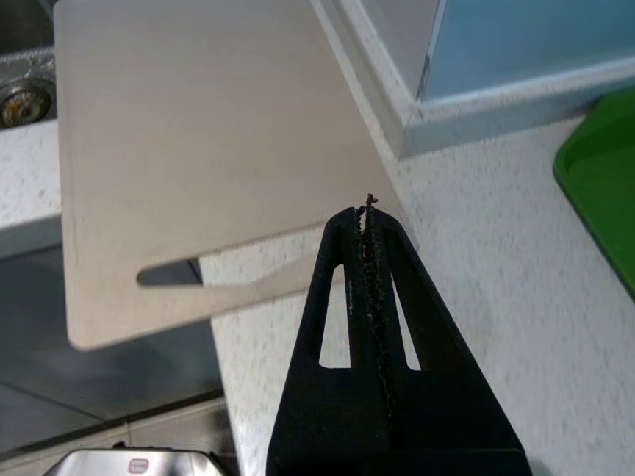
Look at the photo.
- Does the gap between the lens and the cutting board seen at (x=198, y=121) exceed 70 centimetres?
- No.
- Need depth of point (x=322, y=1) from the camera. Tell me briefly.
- Looks like 47.1 centimetres.
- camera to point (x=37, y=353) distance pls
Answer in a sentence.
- That's 59.0 centimetres.
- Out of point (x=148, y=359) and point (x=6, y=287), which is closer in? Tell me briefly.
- point (x=6, y=287)
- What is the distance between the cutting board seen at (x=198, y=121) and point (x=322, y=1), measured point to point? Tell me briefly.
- Estimated: 18.8 centimetres.
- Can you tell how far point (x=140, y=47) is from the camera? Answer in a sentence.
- That's 44.1 centimetres.
